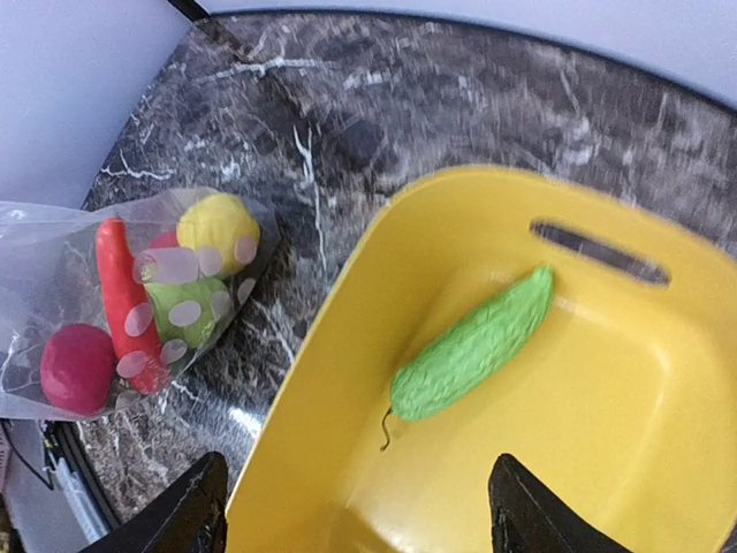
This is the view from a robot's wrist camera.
Sweeping your eyes left to right across the picture, which one do you see second, the red pepper at (136,346) or the green fruit at (489,336)?
Answer: The green fruit
If I drag the green fruit at (489,336) straight away from the red pepper at (136,346), which way does it move in the image, left or right?
Answer: Right
